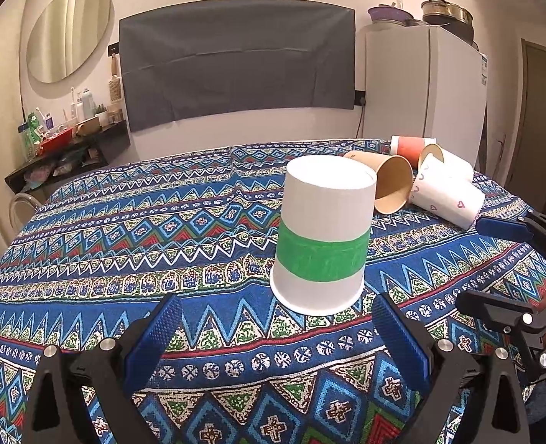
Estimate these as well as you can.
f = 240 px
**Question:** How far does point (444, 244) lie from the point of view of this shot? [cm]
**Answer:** approximately 20.8 centimeters

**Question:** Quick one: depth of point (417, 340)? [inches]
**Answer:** approximately 2.6 inches

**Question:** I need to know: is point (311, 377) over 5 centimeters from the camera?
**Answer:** yes

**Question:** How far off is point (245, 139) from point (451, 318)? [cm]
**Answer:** approximately 113.6 centimeters

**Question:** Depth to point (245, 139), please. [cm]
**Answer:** approximately 112.1 centimeters

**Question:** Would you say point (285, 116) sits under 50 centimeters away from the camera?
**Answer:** no

